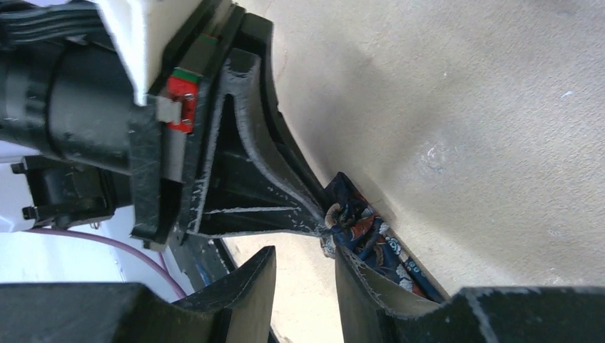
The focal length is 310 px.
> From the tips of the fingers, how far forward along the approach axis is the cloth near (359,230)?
It's 2.4 centimetres.
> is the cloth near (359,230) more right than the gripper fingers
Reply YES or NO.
YES
